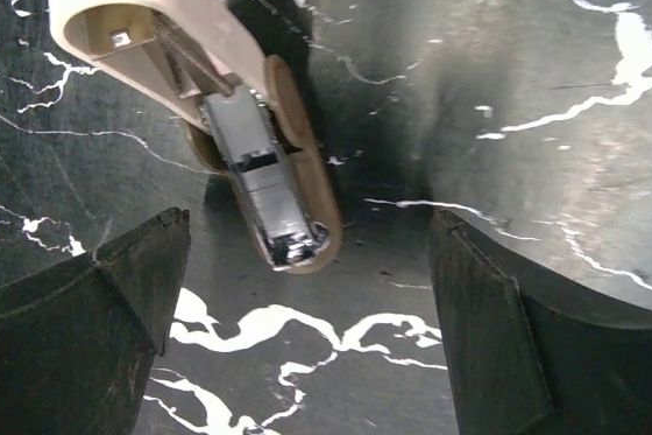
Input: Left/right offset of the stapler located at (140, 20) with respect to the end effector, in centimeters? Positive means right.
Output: -2.6
